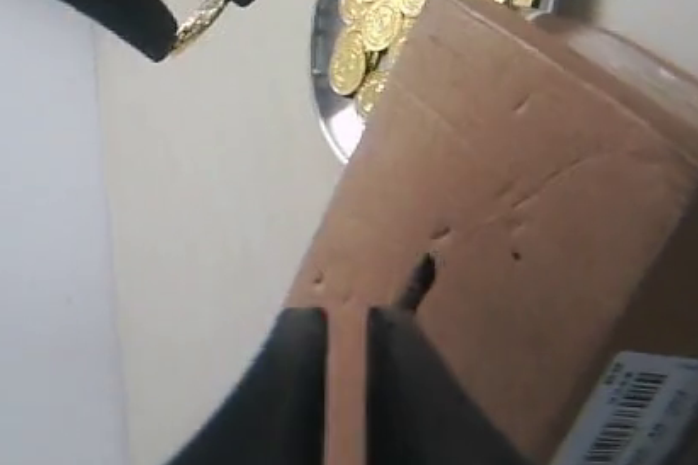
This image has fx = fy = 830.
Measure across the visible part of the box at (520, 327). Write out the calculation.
Physical size ≈ 15.0 cm
Edges: (321, 222), (695, 420)
Apparent size = √((695 − 321)² + (420 − 222)²) = 423 px
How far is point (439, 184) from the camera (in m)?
0.288
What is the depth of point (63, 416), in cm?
69.2
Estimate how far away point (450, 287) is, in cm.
27.7
